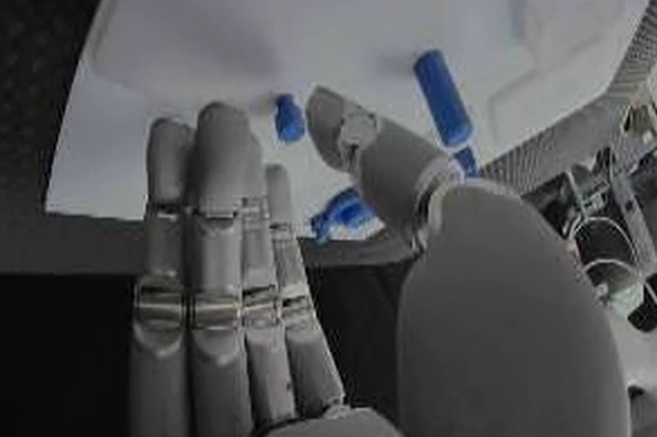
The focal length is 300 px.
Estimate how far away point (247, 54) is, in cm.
10.8
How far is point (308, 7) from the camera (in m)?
0.103
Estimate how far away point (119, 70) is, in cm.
8.2
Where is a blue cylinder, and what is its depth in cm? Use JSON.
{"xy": [431, 70], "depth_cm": 13.2}
